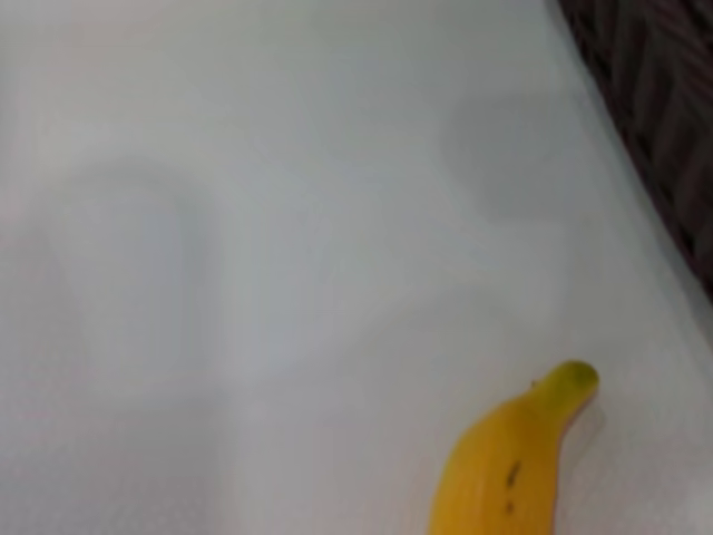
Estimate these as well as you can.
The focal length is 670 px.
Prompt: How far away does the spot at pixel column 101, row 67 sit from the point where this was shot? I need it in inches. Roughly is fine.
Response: Around 13in

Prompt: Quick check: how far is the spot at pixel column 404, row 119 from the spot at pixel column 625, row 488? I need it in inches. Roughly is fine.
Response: Around 7in

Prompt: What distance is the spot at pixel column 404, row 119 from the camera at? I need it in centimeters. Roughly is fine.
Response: Around 32cm

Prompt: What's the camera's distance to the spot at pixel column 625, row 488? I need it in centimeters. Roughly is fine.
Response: Around 25cm

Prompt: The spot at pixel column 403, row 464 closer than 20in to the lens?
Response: Yep

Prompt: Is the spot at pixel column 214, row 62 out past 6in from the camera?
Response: Yep

